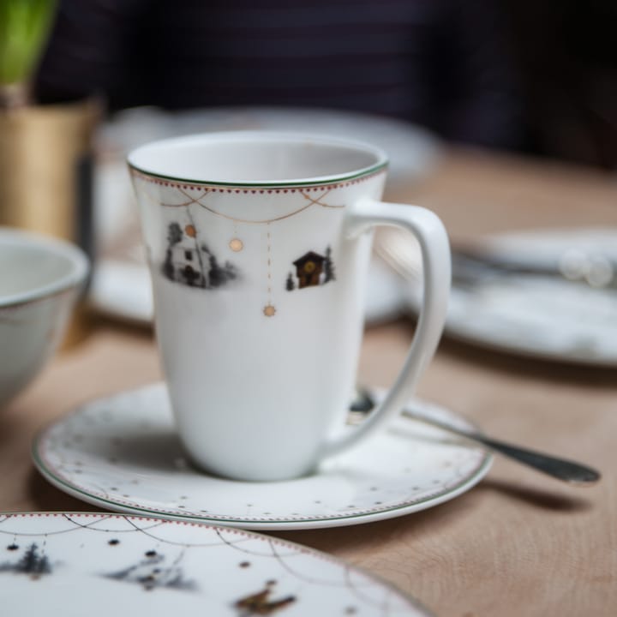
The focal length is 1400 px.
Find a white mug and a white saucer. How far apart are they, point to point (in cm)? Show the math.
White mug: at (272, 293), depth ≈ 46.2 cm
White saucer: at (170, 487), depth ≈ 47.1 cm
Offset across the image ≈ 7.4 cm
Depth offset = 47.1 − 46.2 = 0.9 cm
Distance = √(offset across the image² + depth offset²) = √(7.4² + 0.9²) = 7.5 cm
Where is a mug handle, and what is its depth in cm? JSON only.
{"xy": [428, 307], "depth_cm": 46.1}
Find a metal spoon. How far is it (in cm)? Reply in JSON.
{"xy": [492, 444], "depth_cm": 50.0}
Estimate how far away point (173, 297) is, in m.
0.48
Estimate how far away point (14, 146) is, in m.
0.61
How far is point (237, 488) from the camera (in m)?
0.48
